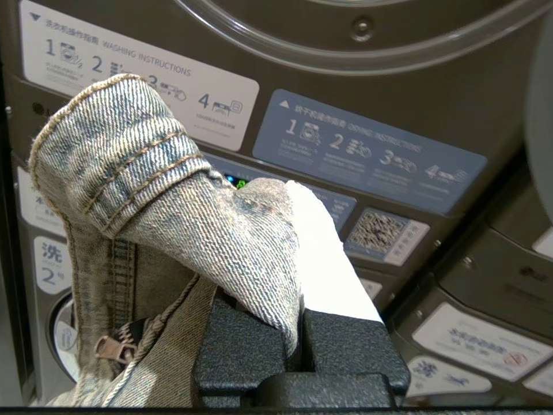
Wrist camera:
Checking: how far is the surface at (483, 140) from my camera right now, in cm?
47.6 cm
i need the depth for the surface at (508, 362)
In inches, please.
26.7 in
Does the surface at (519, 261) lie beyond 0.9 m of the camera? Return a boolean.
False
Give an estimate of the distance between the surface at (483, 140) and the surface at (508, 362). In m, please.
0.429 m
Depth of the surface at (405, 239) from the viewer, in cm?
57.1 cm
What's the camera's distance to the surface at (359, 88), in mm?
435 mm
